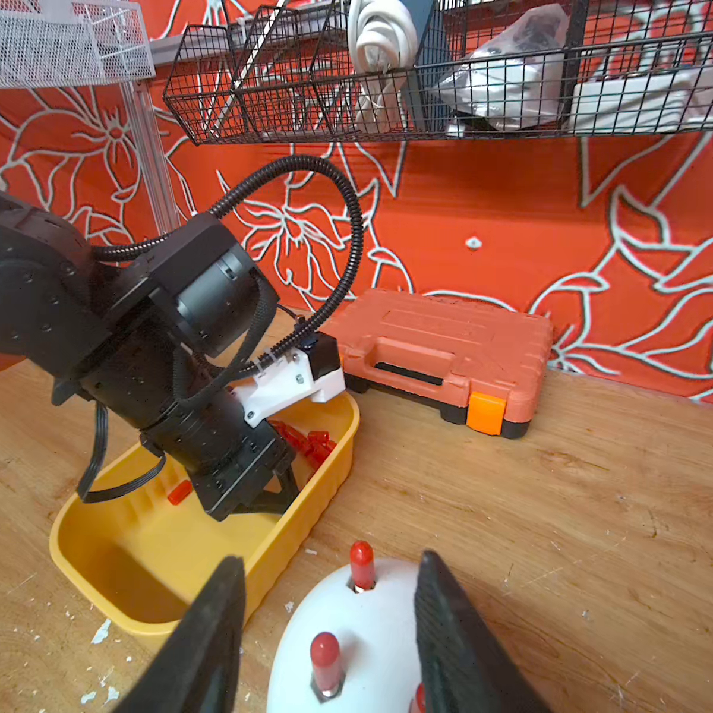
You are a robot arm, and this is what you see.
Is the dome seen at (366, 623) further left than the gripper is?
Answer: no
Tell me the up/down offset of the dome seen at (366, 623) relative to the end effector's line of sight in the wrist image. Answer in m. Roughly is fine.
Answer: down by 0.09 metres
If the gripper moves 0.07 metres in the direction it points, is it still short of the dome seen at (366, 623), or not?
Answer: no
